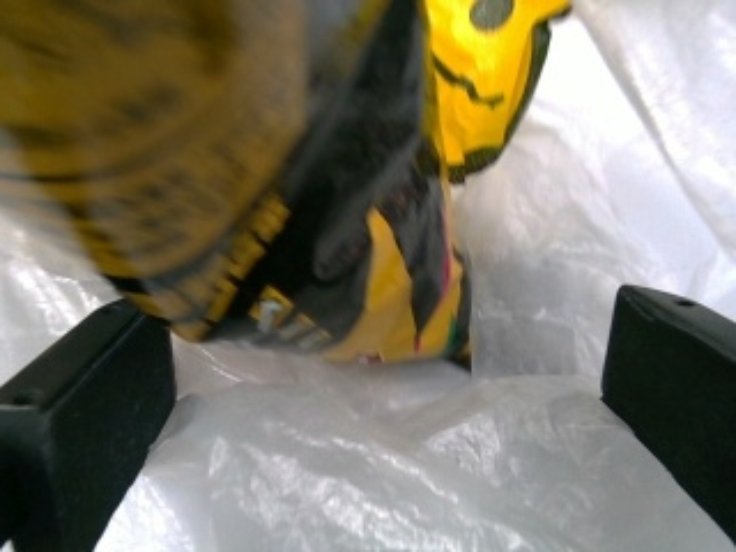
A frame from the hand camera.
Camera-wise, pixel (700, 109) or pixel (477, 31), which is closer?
Pixel (477, 31) is closer to the camera.
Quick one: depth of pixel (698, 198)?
Roughly 17.9 centimeters.
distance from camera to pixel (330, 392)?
Looks like 14.1 centimeters.
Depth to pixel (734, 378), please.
Approximately 7.0 centimeters.
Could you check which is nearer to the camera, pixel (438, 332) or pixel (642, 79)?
Pixel (438, 332), I think.
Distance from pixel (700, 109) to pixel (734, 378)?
That's roughly 17.4 centimeters.
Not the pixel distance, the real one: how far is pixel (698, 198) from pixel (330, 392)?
Roughly 14.4 centimeters.
